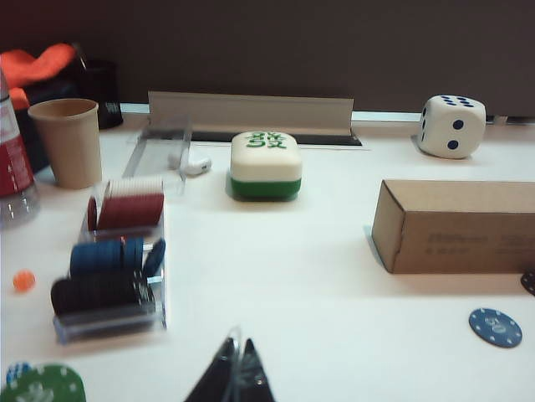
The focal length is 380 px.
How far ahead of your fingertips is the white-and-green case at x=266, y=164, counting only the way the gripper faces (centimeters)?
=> roughly 34.1 centimeters
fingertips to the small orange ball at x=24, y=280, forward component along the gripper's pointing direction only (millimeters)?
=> roughly 182 millimeters
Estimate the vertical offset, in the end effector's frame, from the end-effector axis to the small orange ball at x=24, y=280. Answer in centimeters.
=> down 13.4 centimeters
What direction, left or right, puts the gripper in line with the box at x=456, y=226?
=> right
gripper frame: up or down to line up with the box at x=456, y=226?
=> down
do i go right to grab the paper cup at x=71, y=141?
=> no
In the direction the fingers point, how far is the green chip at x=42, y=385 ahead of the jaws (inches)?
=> roughly 3.4 inches
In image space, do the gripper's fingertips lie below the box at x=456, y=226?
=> yes
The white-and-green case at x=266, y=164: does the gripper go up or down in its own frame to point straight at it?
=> down
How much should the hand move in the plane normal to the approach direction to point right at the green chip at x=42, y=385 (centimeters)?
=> left 13.7 centimeters / down 13.6 centimeters
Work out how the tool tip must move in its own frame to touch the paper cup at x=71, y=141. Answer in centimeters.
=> left 23.0 centimeters / down 7.4 centimeters / forward 35.5 centimeters
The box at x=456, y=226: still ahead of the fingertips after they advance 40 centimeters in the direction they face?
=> no
